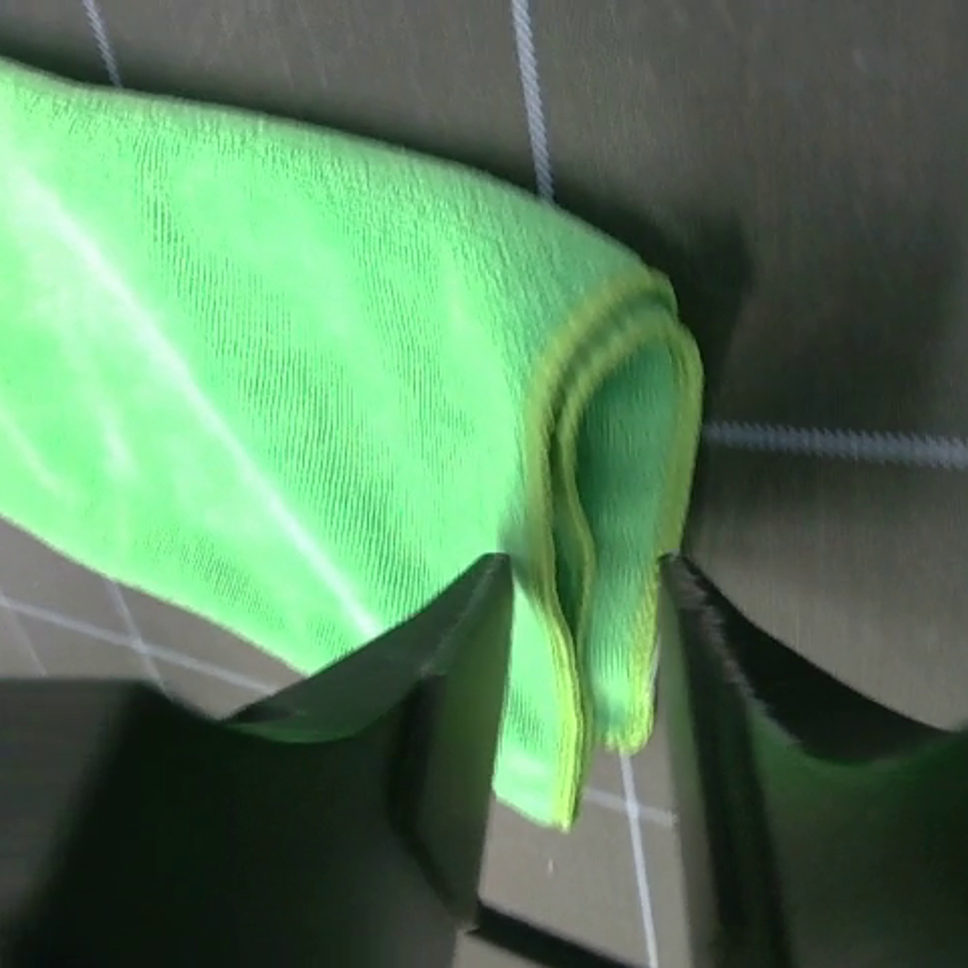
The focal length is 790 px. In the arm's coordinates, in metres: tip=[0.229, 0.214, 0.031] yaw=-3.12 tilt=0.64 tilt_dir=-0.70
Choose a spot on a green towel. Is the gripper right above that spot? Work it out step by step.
Green towel: pixel (277, 368)
Going straight down, the gripper lands at: (589, 570)
Error right in the image ≈ -0.075 m
Error up in the image ≈ 0.029 m
Image right, in the arm's axes = (cos(yaw), sin(yaw)) = (cos(-3.12), sin(-3.12)) = (-1.000, -0.022)
Image up, in the arm's axes = (-sin(yaw), cos(yaw)) = (0.022, -1.000)
Move = error right · image right + error up · image up = -0.075 · (-1.000, -0.022) + 0.029 · (0.022, -1.000) = (0.076, -0.027) m
Target = tip + move = (0.229, 0.214) + (0.076, -0.027) = (0.305, 0.187) m
Length of the move = √(0.076² + (-0.027)²) = 0.081 m
Lined up (within 0.02 m)? 0.081 ≥ 0.02, so no
